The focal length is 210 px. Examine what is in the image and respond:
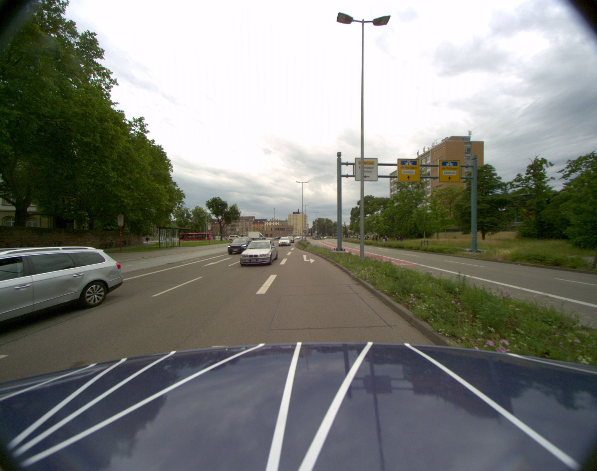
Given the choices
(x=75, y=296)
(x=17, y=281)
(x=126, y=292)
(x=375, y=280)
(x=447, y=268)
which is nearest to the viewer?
(x=17, y=281)

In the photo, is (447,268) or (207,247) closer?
(447,268)

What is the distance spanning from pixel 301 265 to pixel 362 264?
11.6 ft

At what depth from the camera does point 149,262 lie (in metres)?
14.9

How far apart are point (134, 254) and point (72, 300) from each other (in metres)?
17.5

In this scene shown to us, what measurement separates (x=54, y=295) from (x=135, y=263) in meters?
12.1

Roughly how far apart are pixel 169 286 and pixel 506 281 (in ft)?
41.0

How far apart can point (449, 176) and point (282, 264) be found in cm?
1430

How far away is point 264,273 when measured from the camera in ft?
31.6

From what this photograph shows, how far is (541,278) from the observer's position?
842 centimetres

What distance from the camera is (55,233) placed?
18.3m

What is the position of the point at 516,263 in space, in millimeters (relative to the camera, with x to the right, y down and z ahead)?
(12822, 1529, 12424)

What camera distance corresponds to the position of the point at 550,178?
1045 inches

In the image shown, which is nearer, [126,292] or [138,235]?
[126,292]

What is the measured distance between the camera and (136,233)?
3965 centimetres

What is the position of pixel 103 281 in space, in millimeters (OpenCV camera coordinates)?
(-4993, 1118, 5323)

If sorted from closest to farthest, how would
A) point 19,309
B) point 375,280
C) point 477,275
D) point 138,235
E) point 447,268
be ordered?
point 19,309, point 375,280, point 477,275, point 447,268, point 138,235

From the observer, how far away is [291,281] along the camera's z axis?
26.3 feet

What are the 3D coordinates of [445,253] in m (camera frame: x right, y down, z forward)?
(12.96, 1.36, 18.62)

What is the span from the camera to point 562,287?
6898 millimetres

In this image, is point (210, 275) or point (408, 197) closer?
point (210, 275)

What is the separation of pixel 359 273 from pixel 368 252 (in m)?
14.3

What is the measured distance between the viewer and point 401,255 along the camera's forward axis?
18.3 metres
